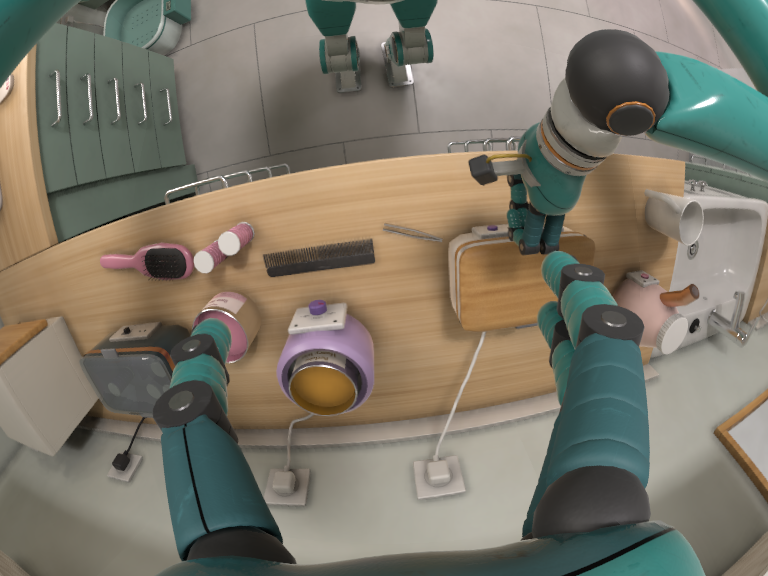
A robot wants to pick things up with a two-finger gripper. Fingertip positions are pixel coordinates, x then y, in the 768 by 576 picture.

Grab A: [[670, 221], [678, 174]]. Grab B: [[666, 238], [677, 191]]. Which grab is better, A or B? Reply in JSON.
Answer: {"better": "B", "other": "finger_hits_object"}

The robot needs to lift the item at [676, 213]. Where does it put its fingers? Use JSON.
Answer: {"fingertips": [[665, 239], [674, 191]]}

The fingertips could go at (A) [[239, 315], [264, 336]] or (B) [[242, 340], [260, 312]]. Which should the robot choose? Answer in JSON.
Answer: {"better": "B", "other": "slips"}

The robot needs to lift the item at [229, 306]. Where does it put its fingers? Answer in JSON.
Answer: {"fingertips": [[238, 329], [265, 321]]}

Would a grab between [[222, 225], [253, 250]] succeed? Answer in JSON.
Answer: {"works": true}

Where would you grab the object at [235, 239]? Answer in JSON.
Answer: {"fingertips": [[227, 222], [247, 253]]}

